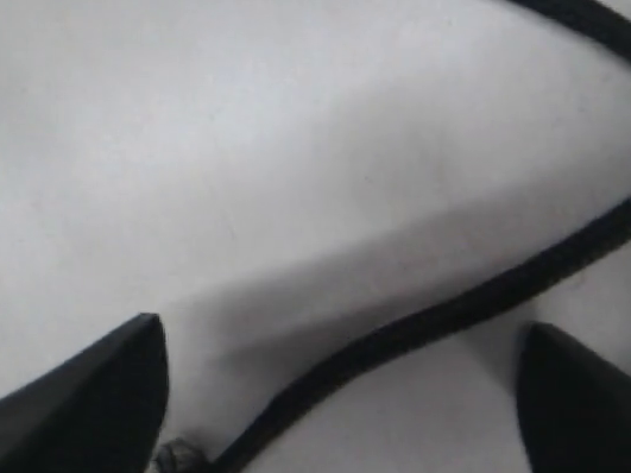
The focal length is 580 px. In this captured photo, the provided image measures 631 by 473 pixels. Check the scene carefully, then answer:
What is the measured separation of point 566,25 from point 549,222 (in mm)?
39

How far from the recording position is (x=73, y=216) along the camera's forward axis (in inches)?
5.35

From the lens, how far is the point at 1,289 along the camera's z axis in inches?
5.59

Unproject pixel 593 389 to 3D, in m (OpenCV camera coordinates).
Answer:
(0.047, 0.026, 0.099)

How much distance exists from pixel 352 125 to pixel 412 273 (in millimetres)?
34

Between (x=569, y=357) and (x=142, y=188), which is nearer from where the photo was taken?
(x=569, y=357)

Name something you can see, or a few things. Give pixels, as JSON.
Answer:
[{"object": "strand", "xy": [424, 325]}]

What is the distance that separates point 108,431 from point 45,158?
0.209 feet

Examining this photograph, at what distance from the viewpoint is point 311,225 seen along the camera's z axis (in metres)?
0.13

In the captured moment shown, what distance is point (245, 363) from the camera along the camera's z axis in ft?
0.45

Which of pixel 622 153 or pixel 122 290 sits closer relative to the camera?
pixel 622 153

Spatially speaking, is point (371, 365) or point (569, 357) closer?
point (569, 357)

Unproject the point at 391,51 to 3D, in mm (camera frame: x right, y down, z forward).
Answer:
(15, -38, 118)

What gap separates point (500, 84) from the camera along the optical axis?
0.380ft

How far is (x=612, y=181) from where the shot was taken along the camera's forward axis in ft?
0.38

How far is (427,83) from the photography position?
0.12m

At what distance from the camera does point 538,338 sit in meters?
0.12
